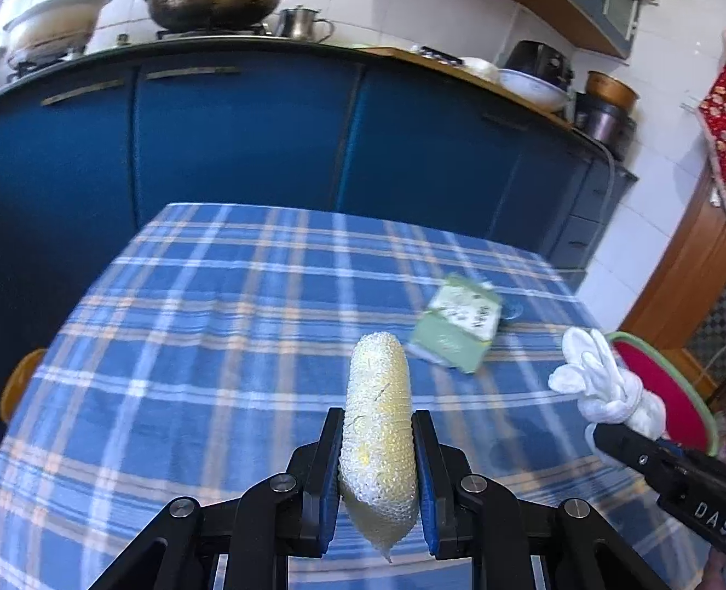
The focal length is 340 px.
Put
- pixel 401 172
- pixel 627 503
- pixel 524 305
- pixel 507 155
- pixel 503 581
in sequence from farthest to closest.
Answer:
pixel 507 155
pixel 401 172
pixel 524 305
pixel 627 503
pixel 503 581

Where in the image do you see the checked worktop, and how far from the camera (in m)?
[182, 373], 0.199 m

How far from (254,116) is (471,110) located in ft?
1.450

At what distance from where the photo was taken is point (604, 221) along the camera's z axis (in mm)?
1134

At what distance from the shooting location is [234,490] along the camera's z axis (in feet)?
0.478

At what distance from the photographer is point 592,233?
114.6 cm

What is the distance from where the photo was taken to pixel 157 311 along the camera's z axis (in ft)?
0.785

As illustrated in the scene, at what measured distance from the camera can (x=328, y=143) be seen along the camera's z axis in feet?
1.876

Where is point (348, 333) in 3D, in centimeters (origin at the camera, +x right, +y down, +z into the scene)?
(-1.1, 3.0, 26.0)

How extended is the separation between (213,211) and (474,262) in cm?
34.0

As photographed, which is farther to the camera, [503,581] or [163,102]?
[163,102]

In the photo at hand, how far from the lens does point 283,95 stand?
18.96 inches

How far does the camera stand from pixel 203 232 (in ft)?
1.154

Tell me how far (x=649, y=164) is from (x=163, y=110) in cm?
158.7

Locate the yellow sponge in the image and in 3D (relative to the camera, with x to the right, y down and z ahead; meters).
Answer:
[379,422], at (0.005, 0.038, 0.095)

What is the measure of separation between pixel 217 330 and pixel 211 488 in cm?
12.2

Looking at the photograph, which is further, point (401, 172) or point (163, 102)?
point (401, 172)

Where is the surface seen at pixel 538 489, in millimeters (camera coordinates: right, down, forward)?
(112, 122, 168)

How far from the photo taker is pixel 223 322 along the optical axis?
0.801ft
